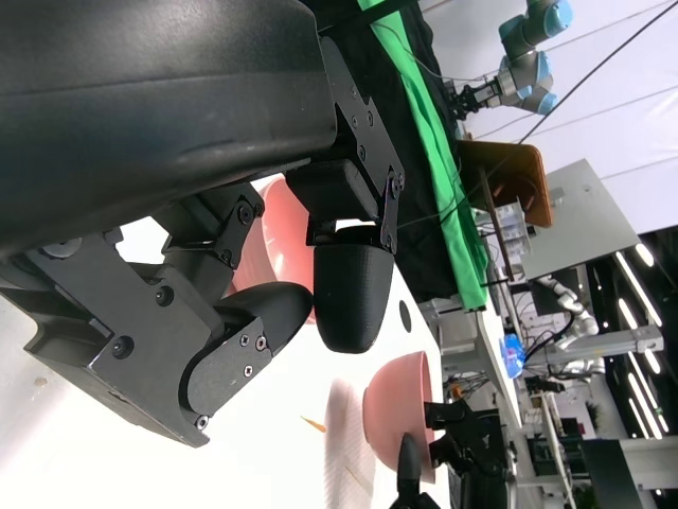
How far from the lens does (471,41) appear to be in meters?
1.809

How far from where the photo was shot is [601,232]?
1.439m

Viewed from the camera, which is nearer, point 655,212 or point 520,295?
point 655,212

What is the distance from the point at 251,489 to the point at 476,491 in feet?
0.521

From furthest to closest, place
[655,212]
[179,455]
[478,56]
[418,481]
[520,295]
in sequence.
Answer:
[520,295] → [655,212] → [478,56] → [418,481] → [179,455]

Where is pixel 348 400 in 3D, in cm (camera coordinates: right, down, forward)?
(0.3, 15.4, 44.2)

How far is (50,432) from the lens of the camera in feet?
0.583

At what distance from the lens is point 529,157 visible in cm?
110.6

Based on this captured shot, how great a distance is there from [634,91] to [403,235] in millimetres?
1708

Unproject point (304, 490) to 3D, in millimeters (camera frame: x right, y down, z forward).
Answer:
(-32, 186, 328)

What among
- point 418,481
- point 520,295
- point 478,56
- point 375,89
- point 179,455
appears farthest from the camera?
point 520,295

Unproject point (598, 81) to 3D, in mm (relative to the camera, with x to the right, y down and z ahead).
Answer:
(1199, -822, 1970)

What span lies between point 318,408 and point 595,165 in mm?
2380

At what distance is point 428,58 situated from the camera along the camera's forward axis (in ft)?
3.862

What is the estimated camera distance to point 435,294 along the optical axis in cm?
118.3

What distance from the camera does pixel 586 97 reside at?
202.2 cm

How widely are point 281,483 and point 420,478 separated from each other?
103mm

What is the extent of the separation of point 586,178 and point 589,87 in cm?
71.9

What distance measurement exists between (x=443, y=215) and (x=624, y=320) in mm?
3561

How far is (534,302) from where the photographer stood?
2.921 m

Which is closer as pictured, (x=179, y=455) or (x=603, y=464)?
(x=179, y=455)

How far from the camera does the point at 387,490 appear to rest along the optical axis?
466mm

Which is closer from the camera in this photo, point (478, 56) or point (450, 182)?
point (450, 182)
